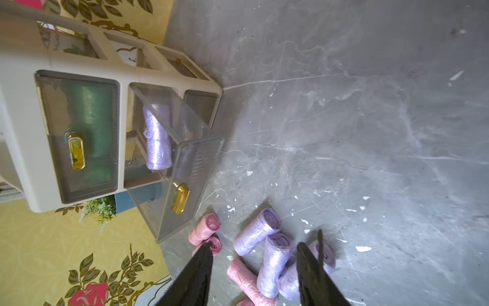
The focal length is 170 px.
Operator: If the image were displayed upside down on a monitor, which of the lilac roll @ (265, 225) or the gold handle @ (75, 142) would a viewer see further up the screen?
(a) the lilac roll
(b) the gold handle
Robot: (a)
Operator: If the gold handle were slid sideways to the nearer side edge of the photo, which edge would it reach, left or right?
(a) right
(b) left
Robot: (b)
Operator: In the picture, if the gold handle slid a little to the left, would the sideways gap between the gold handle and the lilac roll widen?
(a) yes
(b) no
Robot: (a)
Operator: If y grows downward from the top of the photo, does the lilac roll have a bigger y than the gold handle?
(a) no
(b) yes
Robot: (b)
